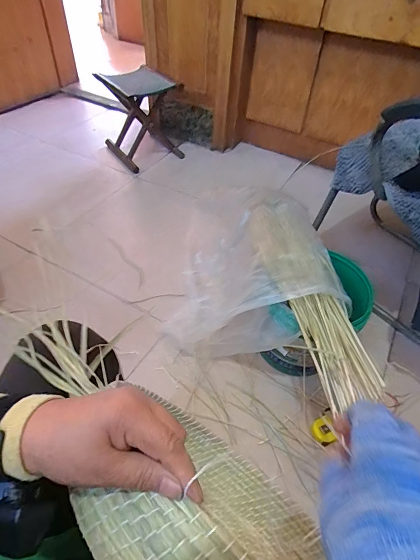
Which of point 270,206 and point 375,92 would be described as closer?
point 270,206

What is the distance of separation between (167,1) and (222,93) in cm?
44.4

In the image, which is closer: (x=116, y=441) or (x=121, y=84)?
(x=116, y=441)

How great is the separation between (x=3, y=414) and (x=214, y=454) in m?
0.391

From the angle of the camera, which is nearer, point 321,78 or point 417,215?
point 417,215

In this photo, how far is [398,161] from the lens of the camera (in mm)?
900

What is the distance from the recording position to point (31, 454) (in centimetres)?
22.6

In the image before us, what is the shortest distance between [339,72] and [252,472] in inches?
63.47

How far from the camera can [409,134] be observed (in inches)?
40.11

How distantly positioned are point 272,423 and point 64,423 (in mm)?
718

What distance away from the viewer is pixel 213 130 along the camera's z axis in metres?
1.803

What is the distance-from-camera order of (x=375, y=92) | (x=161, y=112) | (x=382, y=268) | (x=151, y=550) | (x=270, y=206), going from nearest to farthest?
(x=151, y=550) → (x=270, y=206) → (x=382, y=268) → (x=375, y=92) → (x=161, y=112)

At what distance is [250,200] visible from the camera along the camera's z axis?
114.9cm

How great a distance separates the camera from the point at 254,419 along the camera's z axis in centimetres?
85.9

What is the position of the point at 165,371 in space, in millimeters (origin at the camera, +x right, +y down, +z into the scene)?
(-123, 253, 946)

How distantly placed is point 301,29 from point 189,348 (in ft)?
4.612

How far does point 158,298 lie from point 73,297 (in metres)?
0.286

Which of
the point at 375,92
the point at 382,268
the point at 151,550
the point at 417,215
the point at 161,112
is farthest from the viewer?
the point at 161,112

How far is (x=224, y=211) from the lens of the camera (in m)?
1.285

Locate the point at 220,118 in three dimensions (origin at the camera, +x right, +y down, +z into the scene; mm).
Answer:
(56, -837, 1772)

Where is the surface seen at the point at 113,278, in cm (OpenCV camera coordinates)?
(-31.4, -0.4, 112.0)

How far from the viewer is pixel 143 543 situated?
0.226m

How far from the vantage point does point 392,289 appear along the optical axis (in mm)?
1266
